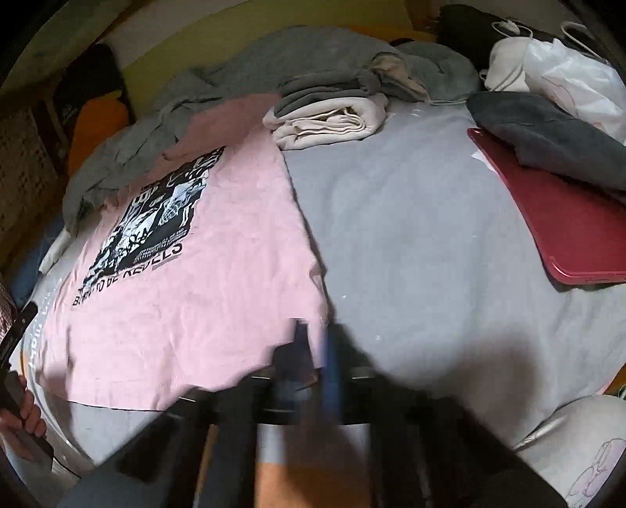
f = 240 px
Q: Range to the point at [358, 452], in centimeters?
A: 7.8 cm
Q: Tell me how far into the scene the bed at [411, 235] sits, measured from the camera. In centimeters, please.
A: 14.9 cm
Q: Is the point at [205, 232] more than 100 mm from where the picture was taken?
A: Yes
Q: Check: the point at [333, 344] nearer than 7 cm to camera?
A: No
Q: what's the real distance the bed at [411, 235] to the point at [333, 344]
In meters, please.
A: 0.090 m
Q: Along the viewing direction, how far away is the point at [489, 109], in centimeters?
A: 19.3 cm
